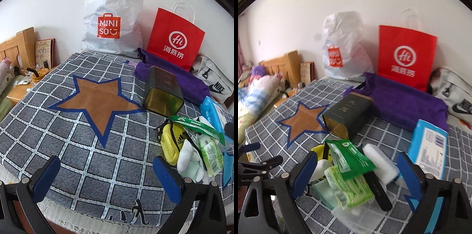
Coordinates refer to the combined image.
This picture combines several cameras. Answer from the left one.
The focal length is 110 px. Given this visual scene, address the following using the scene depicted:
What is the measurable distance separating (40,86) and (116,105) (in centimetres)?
18.6

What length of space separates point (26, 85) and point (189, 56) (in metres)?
0.850

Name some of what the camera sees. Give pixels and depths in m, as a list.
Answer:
- glossy dark green metal tin (163, 93): 0.198 m

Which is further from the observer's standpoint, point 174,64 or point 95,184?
point 174,64

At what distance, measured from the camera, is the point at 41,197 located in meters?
0.052

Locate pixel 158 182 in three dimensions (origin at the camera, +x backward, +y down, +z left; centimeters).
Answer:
(-14.5, 10.2, -6.9)

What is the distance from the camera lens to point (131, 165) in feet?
0.514

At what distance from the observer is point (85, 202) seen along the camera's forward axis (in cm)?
10.8

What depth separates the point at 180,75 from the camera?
419 mm

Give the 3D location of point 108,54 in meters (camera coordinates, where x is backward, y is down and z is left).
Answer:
(-0.395, -0.252, 0.030)

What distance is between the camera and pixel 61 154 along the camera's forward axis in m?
0.144

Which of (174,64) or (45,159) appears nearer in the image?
(45,159)

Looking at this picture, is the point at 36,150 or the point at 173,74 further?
the point at 173,74

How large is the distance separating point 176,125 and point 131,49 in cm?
34.6

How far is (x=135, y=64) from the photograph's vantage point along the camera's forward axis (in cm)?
38.6

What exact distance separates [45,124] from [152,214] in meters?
0.230

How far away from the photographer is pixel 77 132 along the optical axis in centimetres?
17.2

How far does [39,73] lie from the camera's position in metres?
0.325
